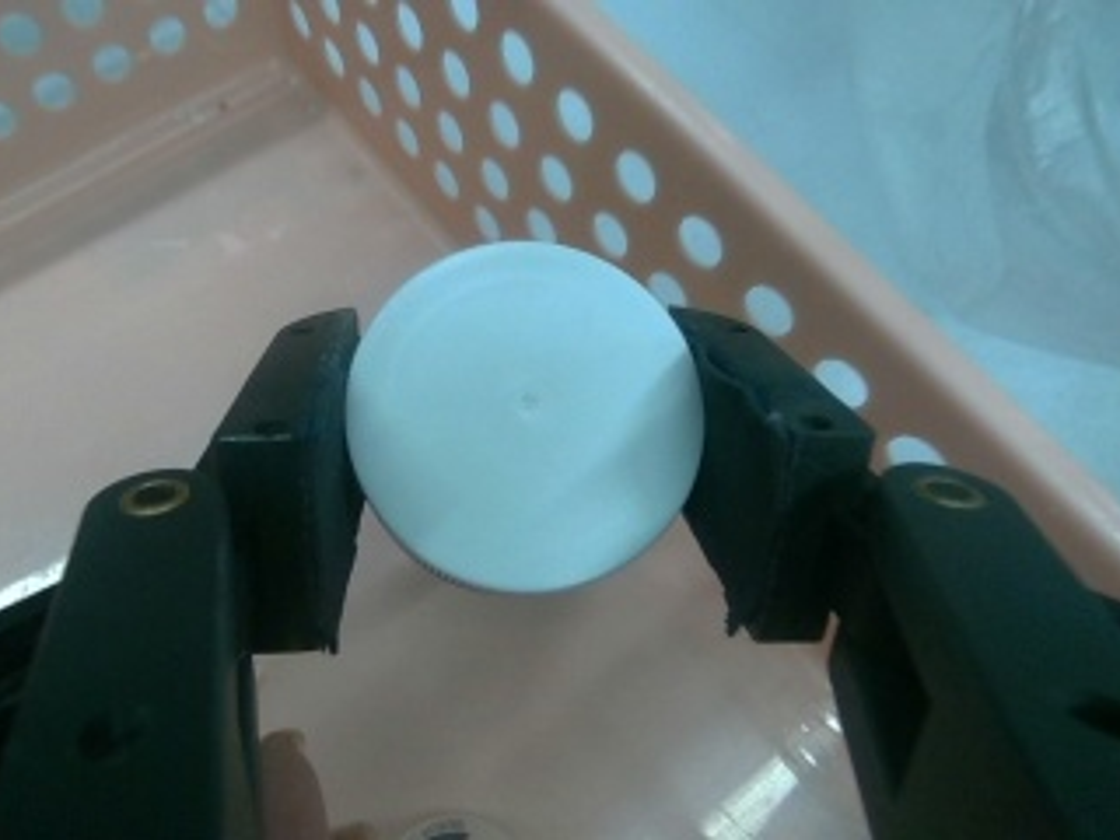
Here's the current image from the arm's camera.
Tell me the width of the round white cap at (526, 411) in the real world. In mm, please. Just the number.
38
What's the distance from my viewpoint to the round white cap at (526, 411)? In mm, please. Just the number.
78
